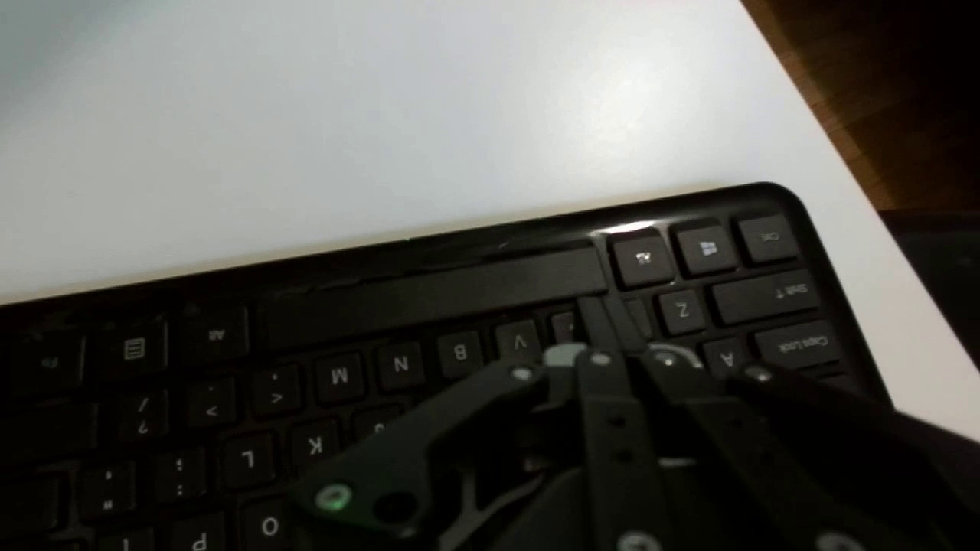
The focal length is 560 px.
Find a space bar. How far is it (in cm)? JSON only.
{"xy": [331, 314], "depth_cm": 17.9}
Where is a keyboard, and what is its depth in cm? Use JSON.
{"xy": [195, 381], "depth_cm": 16.9}
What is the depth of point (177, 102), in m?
0.214
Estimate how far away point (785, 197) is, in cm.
21.0
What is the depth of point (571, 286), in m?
0.188
